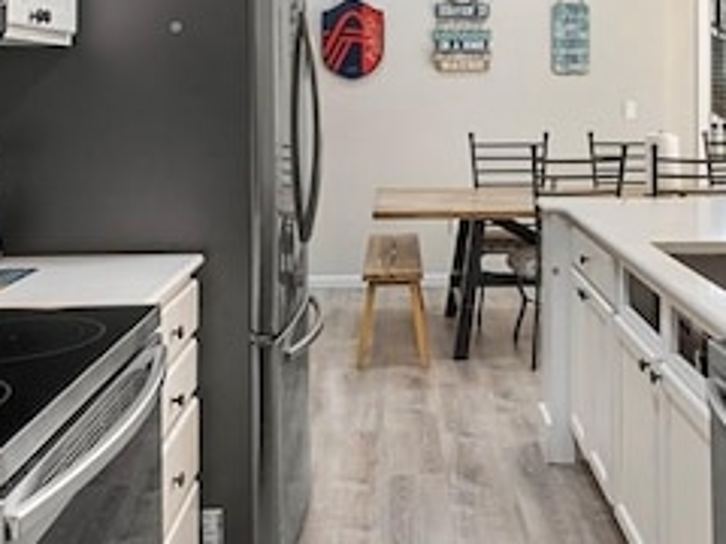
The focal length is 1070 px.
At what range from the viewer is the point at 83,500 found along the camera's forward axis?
69.8 inches

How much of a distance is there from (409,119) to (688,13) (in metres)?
2.09

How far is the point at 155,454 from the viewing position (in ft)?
7.31

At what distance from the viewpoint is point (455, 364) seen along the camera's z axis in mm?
5254

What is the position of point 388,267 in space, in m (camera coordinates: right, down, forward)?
(0.13, -0.03, 5.21)

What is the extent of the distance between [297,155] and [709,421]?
143 cm

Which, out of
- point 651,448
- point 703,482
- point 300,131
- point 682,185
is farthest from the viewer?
point 682,185

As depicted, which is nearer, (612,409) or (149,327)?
(149,327)

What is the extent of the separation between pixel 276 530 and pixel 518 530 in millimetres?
776

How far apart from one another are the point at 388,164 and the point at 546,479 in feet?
12.3

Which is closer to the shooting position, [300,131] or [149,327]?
[149,327]

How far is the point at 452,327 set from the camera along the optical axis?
606cm

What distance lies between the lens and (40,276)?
258cm

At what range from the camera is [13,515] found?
1.47 meters

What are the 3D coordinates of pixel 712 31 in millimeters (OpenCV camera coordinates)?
(2447, -1674, 7199)

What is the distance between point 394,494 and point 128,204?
1395 millimetres

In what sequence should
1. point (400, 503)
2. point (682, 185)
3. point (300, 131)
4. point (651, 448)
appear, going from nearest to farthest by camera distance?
point (651, 448) < point (300, 131) < point (400, 503) < point (682, 185)

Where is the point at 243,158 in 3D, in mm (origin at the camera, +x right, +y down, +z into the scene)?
(-301, -294, 2755)

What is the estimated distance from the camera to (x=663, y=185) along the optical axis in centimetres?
666

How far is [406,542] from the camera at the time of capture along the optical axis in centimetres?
324

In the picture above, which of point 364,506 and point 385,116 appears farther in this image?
point 385,116

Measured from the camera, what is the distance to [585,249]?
10.8ft

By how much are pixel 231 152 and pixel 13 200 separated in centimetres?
57
